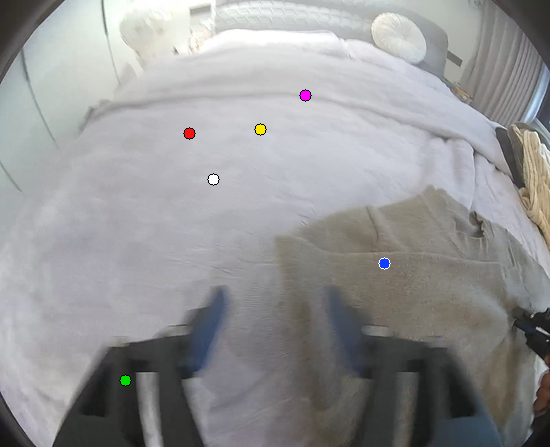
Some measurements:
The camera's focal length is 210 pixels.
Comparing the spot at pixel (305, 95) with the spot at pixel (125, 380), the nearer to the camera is the spot at pixel (125, 380).
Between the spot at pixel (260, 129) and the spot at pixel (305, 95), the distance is 16.3 cm.
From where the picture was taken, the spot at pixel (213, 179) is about 23.2 cm away.
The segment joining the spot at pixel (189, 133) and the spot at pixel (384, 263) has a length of 31.6 cm.
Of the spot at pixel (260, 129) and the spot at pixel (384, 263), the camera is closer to the spot at pixel (384, 263).
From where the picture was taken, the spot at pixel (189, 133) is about 28.8 cm away.
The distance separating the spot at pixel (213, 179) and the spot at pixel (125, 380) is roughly 21.8 cm.
